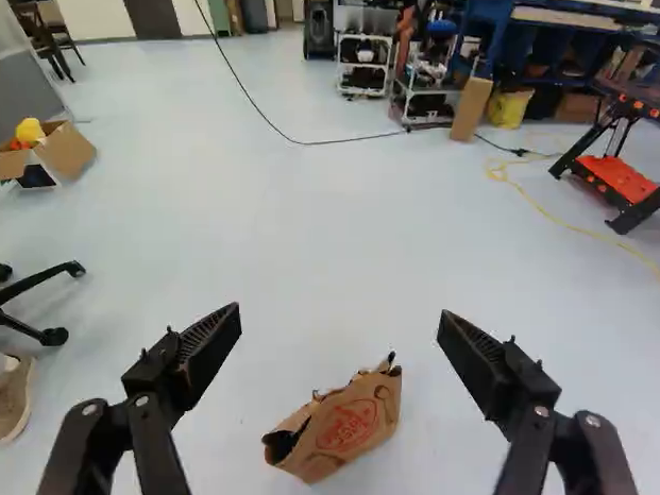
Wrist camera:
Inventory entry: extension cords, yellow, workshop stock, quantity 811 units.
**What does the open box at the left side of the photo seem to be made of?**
Cardboard

**How far is the spot at (353, 422) to the floor at (275, 228)?**
105 cm

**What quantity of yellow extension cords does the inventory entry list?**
The entry lists 811 units.

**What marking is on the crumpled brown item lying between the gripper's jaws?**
A red oval logo

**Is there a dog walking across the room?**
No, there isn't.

